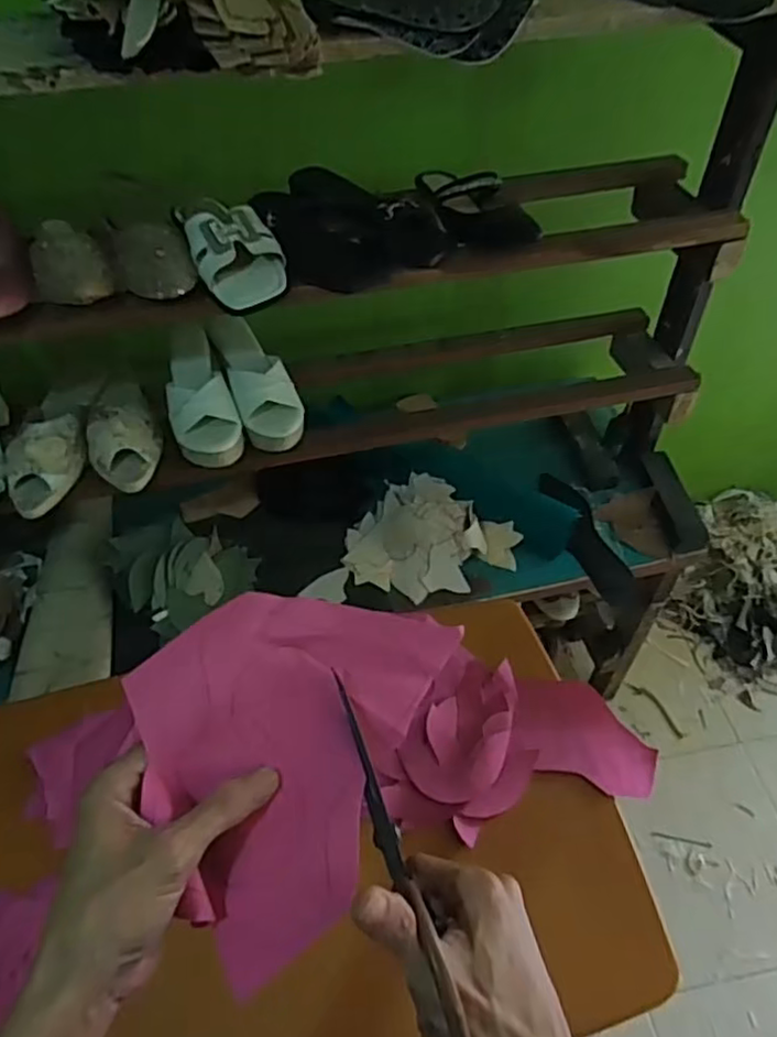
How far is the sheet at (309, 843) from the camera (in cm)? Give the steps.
Edge pixels: (252, 593), (249, 994)
Actual size ≈ 22.3 cm
Size in pixels = √((252 − 249)² + (994 − 593)²) = 401 px
Focal length ≈ 710 px
Distance from the camera = focal length × actual size ÷ size in pixels = 710 × 22.3 ÷ 401 = 39.5 cm
